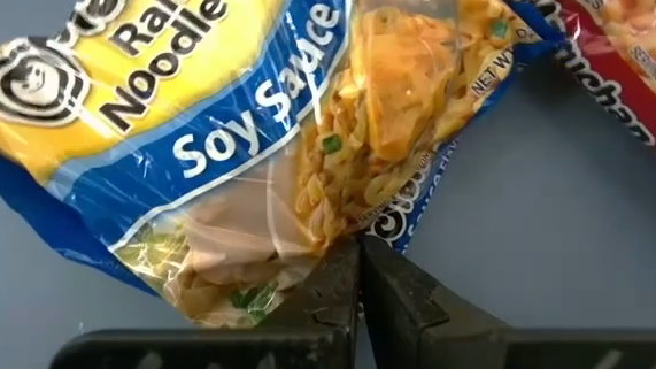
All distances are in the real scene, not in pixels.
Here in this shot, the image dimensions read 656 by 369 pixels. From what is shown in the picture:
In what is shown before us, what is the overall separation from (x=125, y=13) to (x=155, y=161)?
3.3 centimetres

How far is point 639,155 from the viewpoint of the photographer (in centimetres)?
11.5

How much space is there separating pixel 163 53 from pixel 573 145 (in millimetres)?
118

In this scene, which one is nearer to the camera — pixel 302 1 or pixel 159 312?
pixel 302 1

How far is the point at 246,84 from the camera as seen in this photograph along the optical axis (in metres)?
0.079

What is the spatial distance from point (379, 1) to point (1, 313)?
0.432 ft

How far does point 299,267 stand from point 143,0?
68 mm

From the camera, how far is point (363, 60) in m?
0.084

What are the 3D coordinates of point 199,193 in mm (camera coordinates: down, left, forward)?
(2, 27, 78)

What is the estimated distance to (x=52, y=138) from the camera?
0.076 metres

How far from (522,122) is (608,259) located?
0.048 meters

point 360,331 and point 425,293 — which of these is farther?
point 360,331

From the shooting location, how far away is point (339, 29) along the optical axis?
0.083m

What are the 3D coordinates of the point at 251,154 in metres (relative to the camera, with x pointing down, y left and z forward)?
(-0.006, 0.016, 0.079)

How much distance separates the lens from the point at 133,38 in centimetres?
7.9

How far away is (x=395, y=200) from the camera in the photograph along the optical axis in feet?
0.339

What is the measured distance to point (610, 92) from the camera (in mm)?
107

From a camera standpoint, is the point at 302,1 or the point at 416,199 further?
the point at 416,199

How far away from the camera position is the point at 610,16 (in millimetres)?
101

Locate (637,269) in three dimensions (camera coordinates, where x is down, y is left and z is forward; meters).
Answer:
(0.025, -0.091, 0.109)
